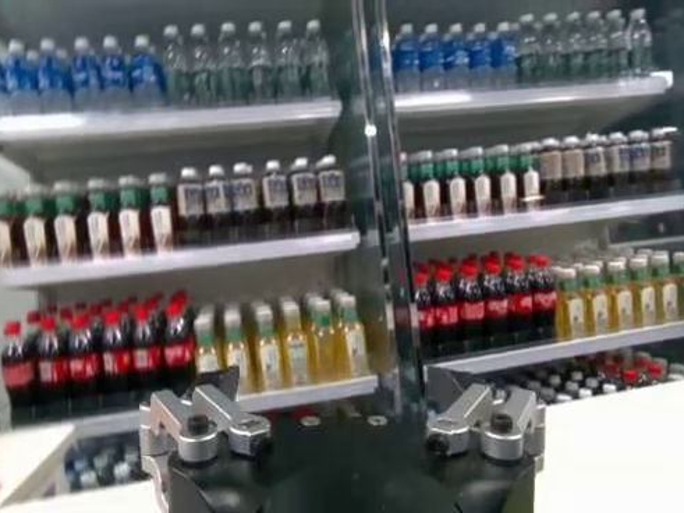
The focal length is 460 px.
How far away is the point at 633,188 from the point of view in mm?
1384

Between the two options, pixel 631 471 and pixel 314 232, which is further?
pixel 314 232

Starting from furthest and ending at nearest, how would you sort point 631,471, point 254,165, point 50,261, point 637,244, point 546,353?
point 637,244, point 254,165, point 546,353, point 50,261, point 631,471

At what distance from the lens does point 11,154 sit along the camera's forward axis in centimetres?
115.0

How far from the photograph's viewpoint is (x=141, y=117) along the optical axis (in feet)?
3.61

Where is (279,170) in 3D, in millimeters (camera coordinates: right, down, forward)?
(-159, -213, 1140)

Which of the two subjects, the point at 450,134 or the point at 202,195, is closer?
the point at 202,195

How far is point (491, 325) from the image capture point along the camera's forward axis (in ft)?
4.09

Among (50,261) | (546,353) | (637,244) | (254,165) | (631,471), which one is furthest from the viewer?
(637,244)

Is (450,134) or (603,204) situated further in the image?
(450,134)

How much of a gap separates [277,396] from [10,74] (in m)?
0.99

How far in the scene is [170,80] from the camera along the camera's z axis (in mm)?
1145

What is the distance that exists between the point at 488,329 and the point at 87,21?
1352mm

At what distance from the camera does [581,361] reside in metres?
1.49

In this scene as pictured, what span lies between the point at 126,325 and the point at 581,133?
5.198 ft

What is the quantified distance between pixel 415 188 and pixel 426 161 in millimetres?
82

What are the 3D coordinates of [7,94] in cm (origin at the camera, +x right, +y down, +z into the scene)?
(-80.0, -38.8, 103.5)

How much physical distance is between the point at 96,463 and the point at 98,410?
151 millimetres

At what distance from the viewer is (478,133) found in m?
1.54

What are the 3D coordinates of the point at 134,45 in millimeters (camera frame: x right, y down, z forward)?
(-581, -589, 1243)

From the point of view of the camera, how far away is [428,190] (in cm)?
123.0

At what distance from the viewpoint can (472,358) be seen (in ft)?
3.90

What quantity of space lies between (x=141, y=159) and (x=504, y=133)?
1176 millimetres
